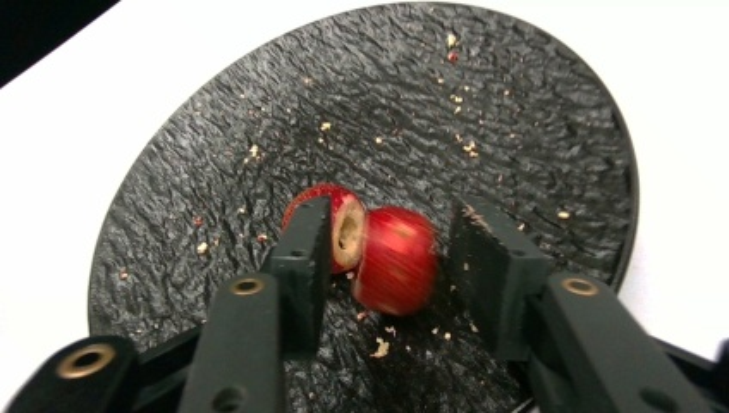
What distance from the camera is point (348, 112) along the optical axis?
17.4 cm

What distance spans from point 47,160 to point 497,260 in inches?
12.78

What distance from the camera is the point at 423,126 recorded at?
0.507 ft

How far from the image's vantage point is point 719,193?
0.117m

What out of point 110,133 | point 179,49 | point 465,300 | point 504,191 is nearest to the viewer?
point 465,300

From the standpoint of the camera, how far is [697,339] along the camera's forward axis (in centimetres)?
9.9

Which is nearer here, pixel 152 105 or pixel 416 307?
pixel 416 307

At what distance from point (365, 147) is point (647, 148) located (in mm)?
105

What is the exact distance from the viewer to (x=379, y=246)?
0.093m

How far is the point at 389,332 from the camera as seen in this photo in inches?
4.36

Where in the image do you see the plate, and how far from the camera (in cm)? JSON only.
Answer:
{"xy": [430, 104], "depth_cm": 15.9}

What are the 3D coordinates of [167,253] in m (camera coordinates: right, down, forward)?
(-0.083, 0.020, 0.157)

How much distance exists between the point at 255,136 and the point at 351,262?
0.110 meters

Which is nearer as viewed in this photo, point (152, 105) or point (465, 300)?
point (465, 300)

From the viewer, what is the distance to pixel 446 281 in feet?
0.323

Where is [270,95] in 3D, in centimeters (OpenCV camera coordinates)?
(-4.9, -5.8, 19.5)

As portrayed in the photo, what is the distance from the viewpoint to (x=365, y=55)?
18.5cm

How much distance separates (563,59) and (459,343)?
0.107m
